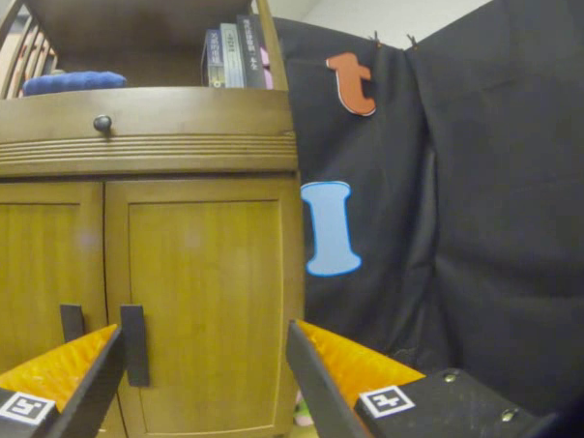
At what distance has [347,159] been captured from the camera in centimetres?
98.1

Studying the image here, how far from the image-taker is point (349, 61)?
1.051 metres

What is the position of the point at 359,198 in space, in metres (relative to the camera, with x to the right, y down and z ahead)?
(0.216, -0.069, 0.970)

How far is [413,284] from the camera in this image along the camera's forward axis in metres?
1.029

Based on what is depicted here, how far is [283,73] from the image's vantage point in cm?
50.0

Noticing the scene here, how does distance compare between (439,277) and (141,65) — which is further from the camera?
(439,277)

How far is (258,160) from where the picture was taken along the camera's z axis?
434mm

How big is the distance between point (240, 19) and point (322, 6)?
1.962 m

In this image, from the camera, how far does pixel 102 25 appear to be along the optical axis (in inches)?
23.07

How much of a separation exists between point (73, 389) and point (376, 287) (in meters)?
0.979

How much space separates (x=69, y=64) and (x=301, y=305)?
995 mm

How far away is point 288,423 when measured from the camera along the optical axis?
0.427 m

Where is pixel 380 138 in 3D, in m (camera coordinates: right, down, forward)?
(0.328, -0.307, 1.040)

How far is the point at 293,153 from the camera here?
454mm

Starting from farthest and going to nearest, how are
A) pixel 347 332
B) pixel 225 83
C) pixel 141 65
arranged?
pixel 347 332 > pixel 141 65 > pixel 225 83

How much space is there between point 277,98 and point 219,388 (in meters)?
0.520

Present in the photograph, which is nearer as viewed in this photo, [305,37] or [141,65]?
[141,65]

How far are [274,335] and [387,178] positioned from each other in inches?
30.03

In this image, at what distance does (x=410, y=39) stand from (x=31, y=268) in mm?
1686

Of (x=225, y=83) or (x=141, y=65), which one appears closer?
(x=225, y=83)

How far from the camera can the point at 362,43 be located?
1.115 meters

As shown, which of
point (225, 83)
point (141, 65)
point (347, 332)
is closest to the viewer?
point (225, 83)

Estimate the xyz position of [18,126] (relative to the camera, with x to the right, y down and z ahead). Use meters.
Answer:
(-0.392, -0.157, 0.303)
